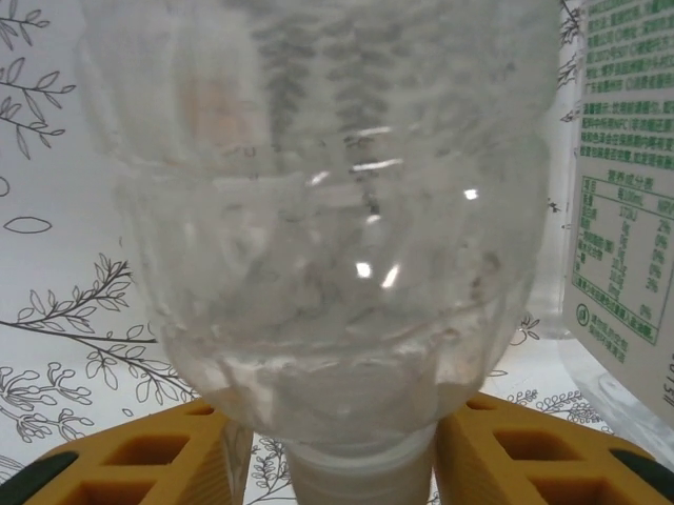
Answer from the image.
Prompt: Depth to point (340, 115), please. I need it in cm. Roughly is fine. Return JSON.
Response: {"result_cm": 9}

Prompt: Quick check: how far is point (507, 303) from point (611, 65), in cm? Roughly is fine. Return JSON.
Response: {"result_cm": 6}

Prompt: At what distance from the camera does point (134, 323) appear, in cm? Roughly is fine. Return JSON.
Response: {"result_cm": 11}

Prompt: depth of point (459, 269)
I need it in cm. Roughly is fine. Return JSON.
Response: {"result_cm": 9}

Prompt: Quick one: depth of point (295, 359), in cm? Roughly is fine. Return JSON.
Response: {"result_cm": 7}

